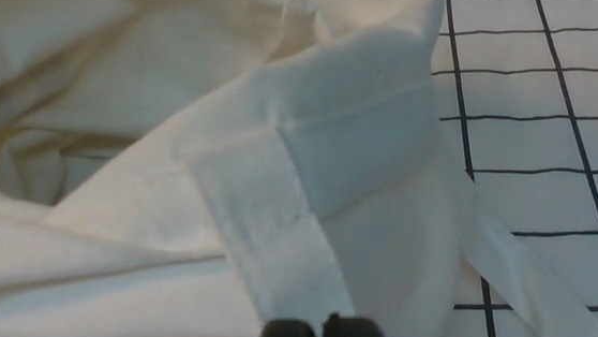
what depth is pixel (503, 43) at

That's 50.4 centimeters.

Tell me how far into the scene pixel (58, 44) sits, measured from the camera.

36.7 centimeters, roughly.

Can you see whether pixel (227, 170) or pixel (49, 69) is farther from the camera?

Pixel (49, 69).

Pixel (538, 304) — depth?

About 34.3 centimeters.

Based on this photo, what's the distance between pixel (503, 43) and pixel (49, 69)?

My estimate is 24.2 centimeters.

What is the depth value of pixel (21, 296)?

Approximately 23.9 centimeters.

